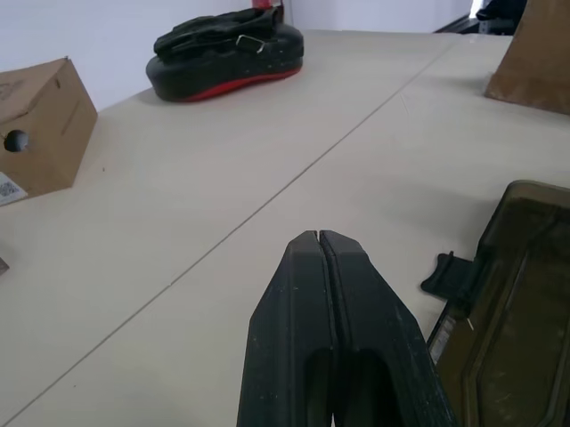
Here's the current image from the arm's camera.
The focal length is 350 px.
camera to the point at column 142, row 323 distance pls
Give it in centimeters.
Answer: approx. 21.6 cm
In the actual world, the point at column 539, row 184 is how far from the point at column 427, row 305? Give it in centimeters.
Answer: approx. 13.1 cm
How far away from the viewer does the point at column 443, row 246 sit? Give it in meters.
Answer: approx. 0.221 m
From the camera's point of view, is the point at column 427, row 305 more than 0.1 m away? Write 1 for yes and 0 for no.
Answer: 1
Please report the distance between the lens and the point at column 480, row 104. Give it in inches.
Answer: approx. 15.1 in
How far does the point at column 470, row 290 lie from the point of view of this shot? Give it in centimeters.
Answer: approx. 19.1 cm
